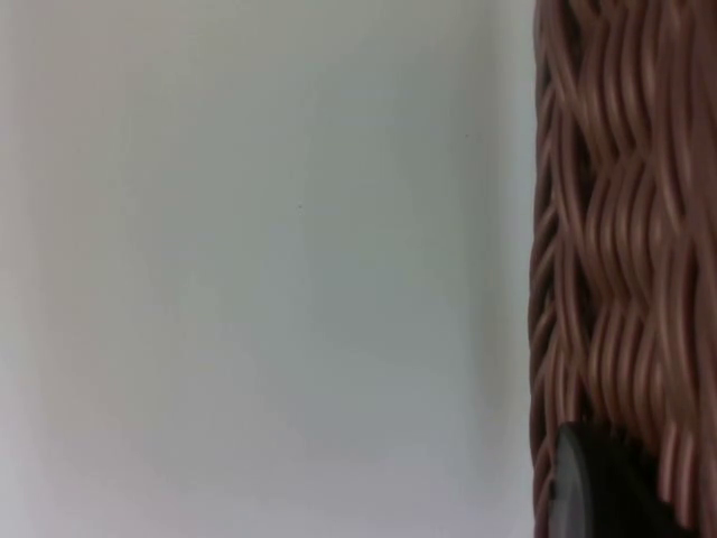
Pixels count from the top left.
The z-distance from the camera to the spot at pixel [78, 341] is 28 cm.
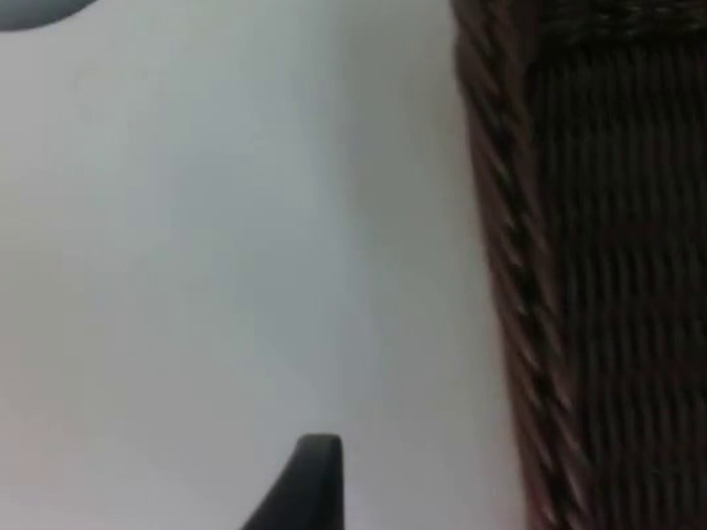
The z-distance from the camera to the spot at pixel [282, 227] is 28 cm.
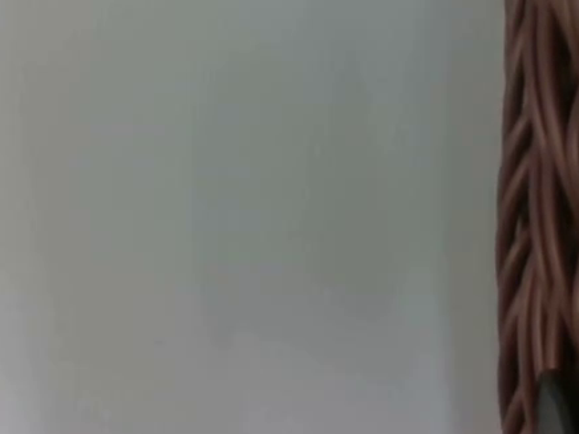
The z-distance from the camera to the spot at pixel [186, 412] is 22 cm.
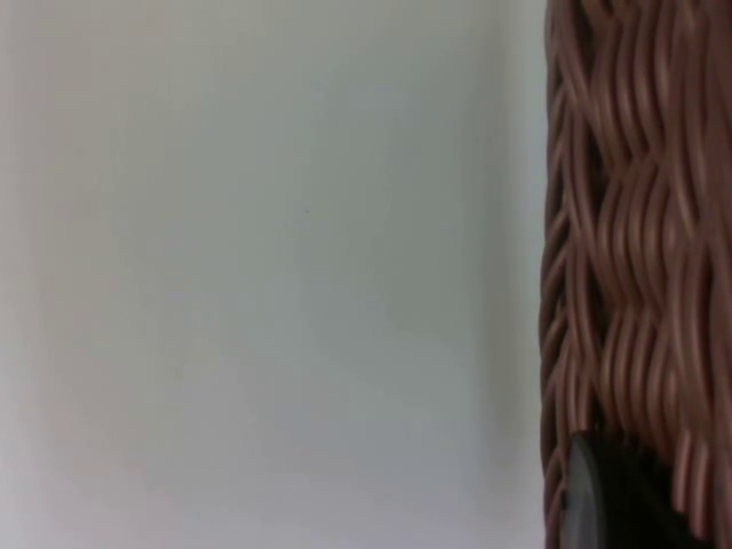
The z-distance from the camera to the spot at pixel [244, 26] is 31 cm.
